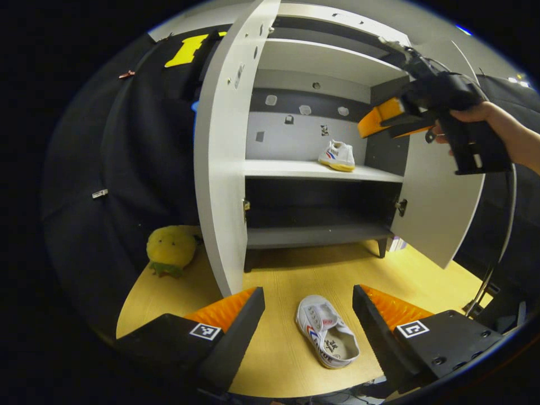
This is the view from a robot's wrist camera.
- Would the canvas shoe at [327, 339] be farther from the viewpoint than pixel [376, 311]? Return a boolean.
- True
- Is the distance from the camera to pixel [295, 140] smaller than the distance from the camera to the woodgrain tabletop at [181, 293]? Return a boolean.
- False
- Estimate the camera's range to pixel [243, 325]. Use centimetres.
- 9.0 cm.
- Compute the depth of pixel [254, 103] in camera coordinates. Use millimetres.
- 540 mm.
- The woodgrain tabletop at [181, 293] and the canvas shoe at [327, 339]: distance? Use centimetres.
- 37.3 cm.
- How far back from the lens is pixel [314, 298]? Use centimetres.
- 34.1 cm.
